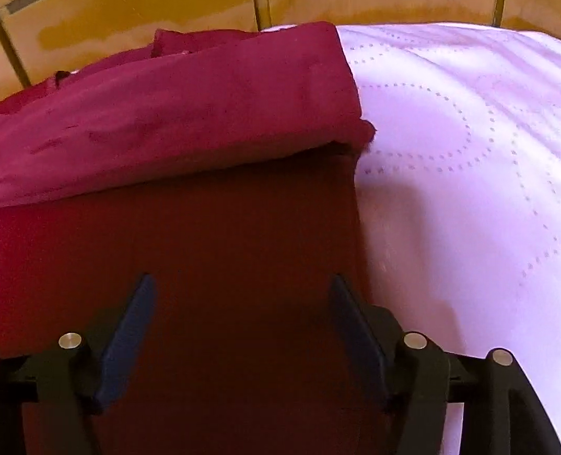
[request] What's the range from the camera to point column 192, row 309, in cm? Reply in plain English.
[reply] 13.6 cm, roughly.
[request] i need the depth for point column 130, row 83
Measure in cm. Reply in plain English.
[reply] Estimated at 21.9 cm.
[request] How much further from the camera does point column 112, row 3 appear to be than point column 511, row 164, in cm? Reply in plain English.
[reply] That's about 12.4 cm.
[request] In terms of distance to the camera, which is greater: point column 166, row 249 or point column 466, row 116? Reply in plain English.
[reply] point column 466, row 116
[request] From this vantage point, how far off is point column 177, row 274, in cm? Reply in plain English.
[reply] The depth is 14.7 cm.
